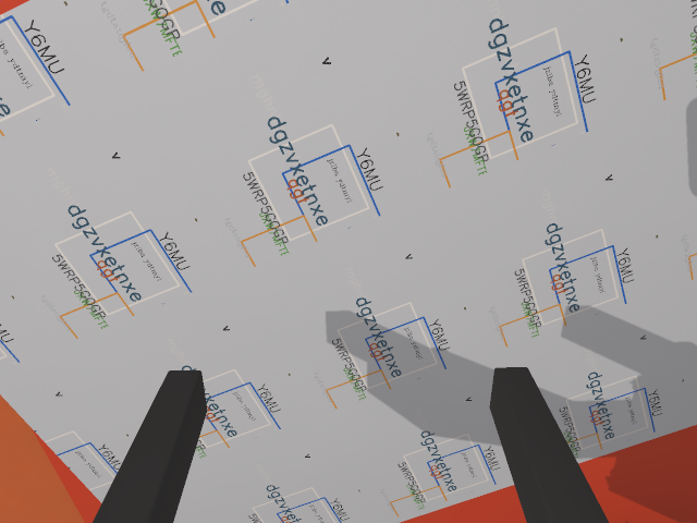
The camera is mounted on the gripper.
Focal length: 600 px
What is the distance between the camera and the point at (293, 101) in cm? Number only.
15.4
Tell me the distance from the viewpoint to the point at (365, 216). Use cm. Number only.
17.0
Depth estimate for the point at (558, 312), please. Use cm. Number only.
19.0
Compared with the point at (586, 430), is the point at (419, 99) closer to the camera? (yes/no)
Yes.
distance camera the point at (562, 96)
Use cm. Number only.
15.7
How much distance lies between the point at (419, 99) and the point at (365, 216), point to point in cm? Number only.
3.6
From the camera, how far is the point at (352, 128) in cm? Number only.
15.8
